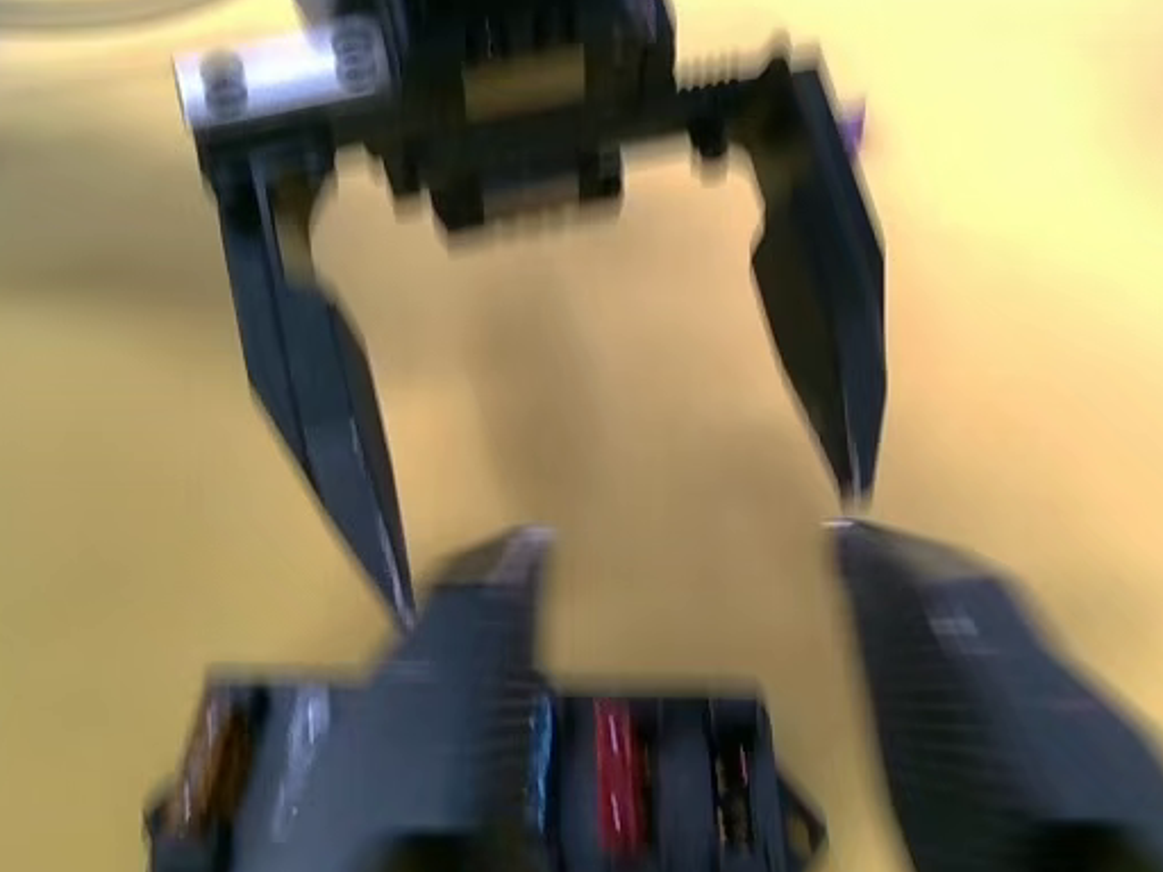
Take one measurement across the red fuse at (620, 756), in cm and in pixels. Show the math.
True span ≈ 2.3 cm
Edge pixels: (618, 701), (625, 858)
Span in pixels = √((625 - 618)² + (858 - 701)²) = 157 px
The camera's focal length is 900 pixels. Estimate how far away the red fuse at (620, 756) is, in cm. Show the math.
Distance = focal length × true span / span in pixels = 900 × 2.3 / 157 = 13.2 cm
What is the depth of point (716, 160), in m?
0.173
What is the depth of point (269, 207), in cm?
14.1
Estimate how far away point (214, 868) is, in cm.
12.3
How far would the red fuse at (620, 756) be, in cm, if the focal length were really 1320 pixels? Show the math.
Distance = focal length × true span / span in pixels = 1320 × 2.3 / 157 = 19.3 cm
